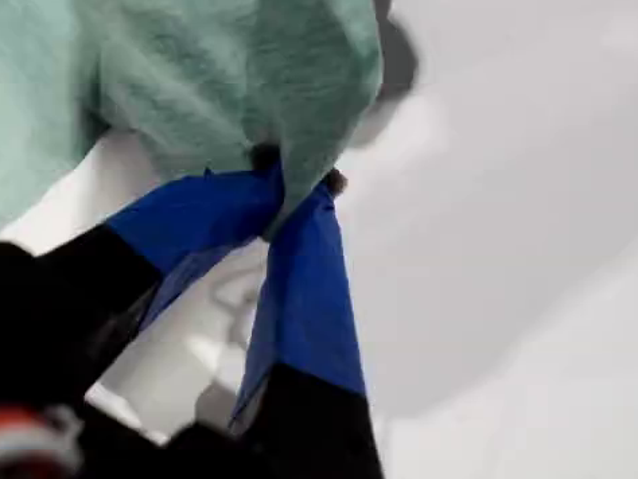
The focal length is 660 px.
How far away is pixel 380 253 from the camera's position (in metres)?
0.20

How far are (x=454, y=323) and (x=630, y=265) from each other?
5.2cm

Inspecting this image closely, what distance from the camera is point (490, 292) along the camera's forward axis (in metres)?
0.20

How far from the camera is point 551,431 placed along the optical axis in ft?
0.74

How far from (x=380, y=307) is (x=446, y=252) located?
0.096 ft

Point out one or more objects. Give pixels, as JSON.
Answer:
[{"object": "tshirt", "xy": [128, 23]}]

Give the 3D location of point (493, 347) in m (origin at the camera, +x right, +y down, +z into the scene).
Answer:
(0.054, 0.033, 0.209)

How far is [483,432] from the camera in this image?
231 millimetres

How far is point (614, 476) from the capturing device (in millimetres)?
231

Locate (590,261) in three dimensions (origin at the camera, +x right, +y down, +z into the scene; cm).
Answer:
(7.4, 0.6, 18.7)

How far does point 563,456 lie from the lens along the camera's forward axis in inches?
9.06

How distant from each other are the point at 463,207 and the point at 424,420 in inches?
3.32

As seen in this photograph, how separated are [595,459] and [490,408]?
39 millimetres

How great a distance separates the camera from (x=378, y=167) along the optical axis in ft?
0.61

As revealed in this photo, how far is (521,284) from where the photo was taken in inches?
7.69
